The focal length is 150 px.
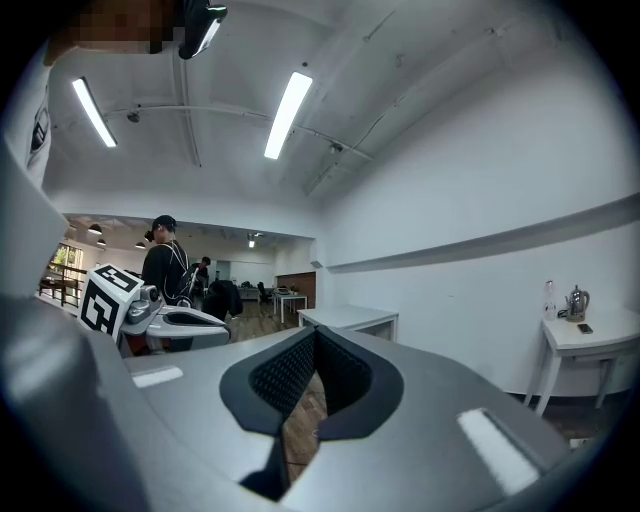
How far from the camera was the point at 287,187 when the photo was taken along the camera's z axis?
10.562ft

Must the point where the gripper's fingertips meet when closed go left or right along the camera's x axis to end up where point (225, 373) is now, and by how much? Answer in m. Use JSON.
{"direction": "left", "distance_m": 0.031}

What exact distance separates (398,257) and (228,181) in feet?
11.011

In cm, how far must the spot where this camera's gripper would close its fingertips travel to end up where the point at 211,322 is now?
16.2

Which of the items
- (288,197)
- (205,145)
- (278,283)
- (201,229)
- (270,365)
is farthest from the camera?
(278,283)

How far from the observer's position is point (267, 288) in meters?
6.036

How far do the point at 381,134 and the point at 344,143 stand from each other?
1.764ft

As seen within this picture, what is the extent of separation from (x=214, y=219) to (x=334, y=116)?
2.605m

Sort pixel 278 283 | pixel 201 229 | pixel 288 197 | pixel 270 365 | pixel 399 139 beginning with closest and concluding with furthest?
pixel 270 365 → pixel 399 139 → pixel 288 197 → pixel 201 229 → pixel 278 283

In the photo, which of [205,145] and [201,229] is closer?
[205,145]

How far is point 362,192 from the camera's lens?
2317mm

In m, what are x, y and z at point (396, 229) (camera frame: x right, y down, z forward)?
(0.949, -0.290, 1.721)

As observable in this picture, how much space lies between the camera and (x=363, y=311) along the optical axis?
200.8 cm

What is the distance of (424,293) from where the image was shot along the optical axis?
146.6 centimetres

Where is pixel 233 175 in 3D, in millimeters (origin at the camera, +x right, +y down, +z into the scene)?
(-1783, -1616, 2690)

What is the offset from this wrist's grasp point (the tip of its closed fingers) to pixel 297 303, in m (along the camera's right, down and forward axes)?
(-0.714, 1.626, 4.728)

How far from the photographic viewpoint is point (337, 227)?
291.4cm

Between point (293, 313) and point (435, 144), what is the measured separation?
5.481 meters

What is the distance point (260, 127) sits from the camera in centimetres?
178.6

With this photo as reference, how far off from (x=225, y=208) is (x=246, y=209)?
0.408 m

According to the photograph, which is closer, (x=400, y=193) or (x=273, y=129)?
(x=273, y=129)

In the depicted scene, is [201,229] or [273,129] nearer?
[273,129]

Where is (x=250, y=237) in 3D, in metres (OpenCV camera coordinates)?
(-2.637, -0.598, 5.477)

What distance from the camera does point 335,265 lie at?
2878 mm

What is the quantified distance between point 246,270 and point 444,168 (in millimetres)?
6503

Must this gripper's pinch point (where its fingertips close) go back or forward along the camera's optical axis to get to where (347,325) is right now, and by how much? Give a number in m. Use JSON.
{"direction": "forward", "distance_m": 1.279}

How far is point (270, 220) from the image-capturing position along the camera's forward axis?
2.943 meters
